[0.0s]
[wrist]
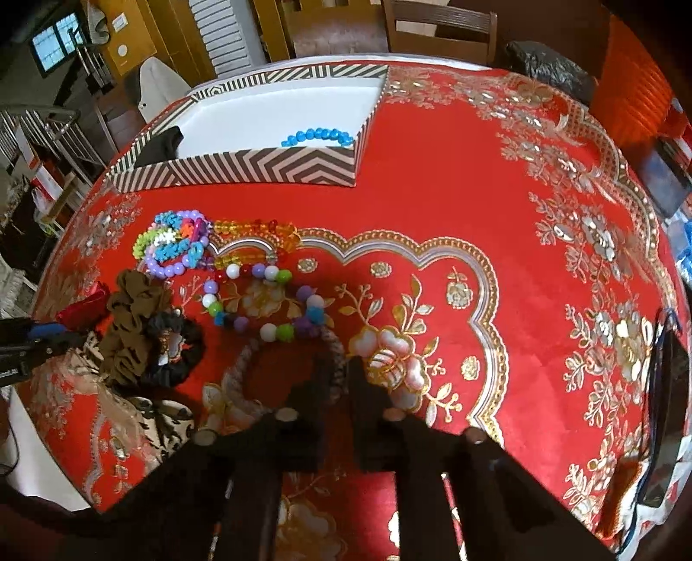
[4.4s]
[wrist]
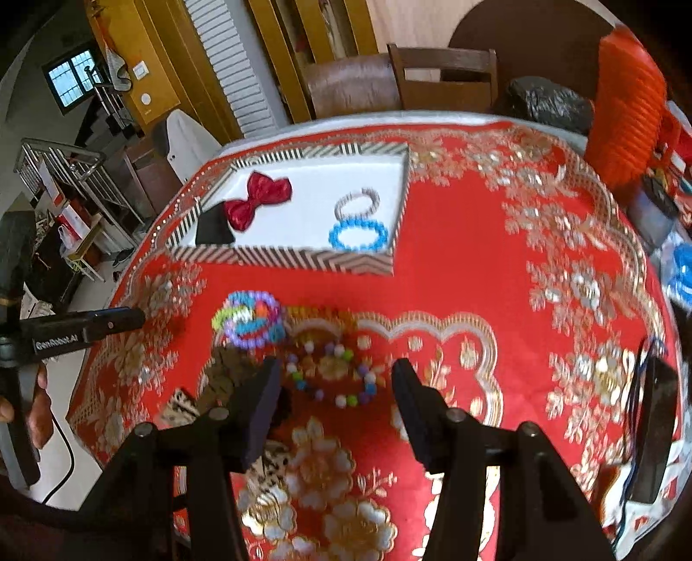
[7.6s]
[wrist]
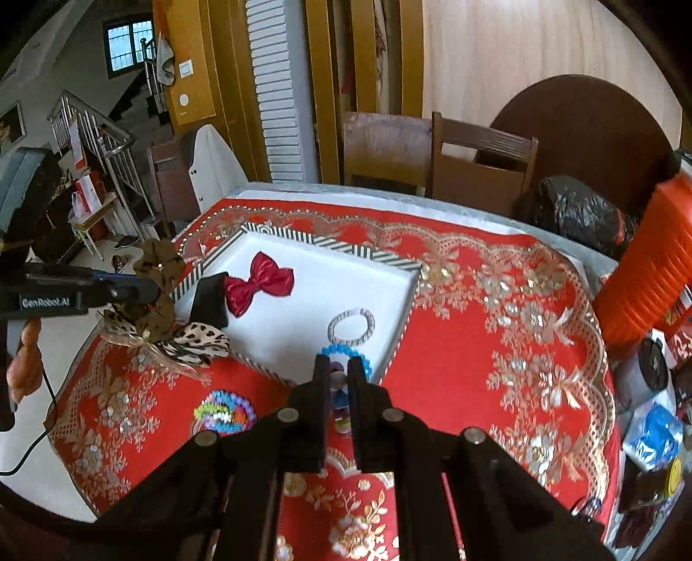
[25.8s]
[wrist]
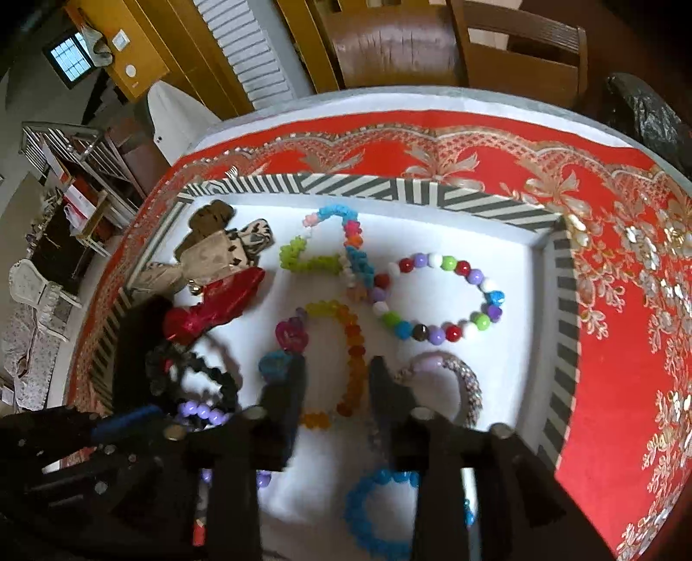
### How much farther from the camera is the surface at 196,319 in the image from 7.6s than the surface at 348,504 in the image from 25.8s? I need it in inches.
8.5 inches

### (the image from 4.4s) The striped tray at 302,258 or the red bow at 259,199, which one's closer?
the striped tray

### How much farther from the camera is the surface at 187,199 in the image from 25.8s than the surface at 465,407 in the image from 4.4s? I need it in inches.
2.5 inches

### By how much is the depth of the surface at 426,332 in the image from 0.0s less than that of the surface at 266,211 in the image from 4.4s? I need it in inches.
9.3 inches

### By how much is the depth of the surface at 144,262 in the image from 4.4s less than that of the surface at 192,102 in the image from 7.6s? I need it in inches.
18.5 inches

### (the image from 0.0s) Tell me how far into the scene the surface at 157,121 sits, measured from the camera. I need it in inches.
15.4 inches

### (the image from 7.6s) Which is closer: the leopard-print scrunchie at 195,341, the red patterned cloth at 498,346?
the leopard-print scrunchie

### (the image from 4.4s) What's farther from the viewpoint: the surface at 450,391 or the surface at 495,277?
the surface at 495,277

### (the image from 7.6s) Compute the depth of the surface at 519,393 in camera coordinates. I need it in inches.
10.0 inches

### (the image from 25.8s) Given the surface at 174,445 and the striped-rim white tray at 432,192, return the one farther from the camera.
the striped-rim white tray at 432,192

